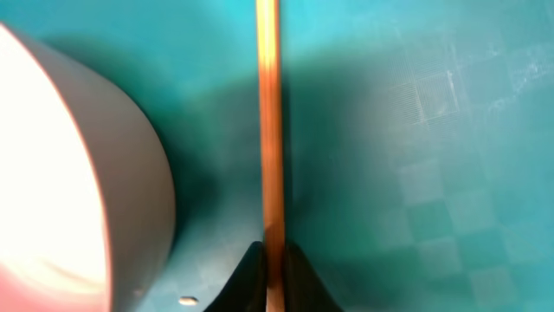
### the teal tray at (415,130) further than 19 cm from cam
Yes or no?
no

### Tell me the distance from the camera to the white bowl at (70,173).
Estimated at 11.0 cm.

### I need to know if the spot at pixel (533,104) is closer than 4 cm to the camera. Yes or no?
no

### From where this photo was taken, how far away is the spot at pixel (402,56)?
Somewhere near 8.7 cm.

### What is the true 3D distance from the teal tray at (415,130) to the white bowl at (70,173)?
Close to 12.8 cm.

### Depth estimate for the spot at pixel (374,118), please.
9.1 cm from the camera.

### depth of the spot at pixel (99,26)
Depth: 10.4 cm.

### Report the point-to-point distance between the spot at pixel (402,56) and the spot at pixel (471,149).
Looks like 3.6 cm.

